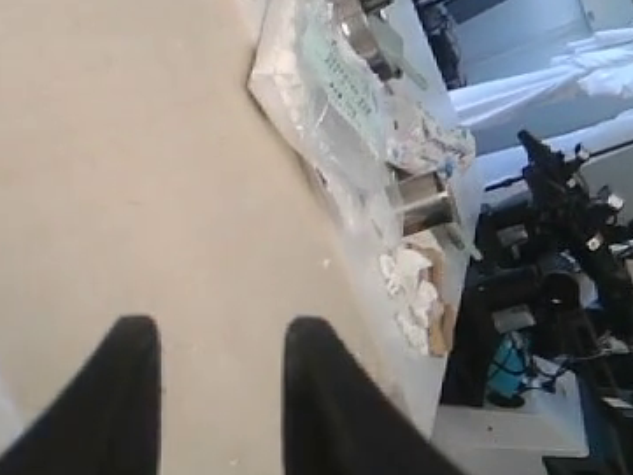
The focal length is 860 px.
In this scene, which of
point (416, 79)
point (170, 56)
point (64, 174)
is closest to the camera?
point (64, 174)

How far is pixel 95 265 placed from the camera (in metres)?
0.465

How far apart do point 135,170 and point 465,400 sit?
50.14 inches

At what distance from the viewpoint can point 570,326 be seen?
4.883ft

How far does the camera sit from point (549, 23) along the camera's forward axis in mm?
5743

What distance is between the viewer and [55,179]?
455mm

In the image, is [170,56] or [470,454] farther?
[470,454]

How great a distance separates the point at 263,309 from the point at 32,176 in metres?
0.267

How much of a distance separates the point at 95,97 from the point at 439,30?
17.599 feet

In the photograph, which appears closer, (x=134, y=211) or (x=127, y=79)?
(x=134, y=211)

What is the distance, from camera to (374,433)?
0.295ft

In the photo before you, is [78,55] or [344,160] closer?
[78,55]

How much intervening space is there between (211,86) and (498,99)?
3.070 metres

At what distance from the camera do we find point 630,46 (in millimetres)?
3631

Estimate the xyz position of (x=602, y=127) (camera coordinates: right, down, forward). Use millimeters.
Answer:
(1186, -471, 3766)

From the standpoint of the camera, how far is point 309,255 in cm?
81.0

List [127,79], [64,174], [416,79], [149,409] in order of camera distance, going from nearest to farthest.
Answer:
[149,409] → [64,174] → [127,79] → [416,79]

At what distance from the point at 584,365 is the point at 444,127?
54.8 centimetres

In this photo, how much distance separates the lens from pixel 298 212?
0.825 m

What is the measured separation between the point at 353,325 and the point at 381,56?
0.519 metres

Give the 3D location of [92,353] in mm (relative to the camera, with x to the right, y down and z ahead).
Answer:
(-112, 58, 430)

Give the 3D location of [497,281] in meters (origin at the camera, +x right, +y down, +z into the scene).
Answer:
(0.300, 0.070, 1.519)

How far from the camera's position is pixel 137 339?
11.1cm
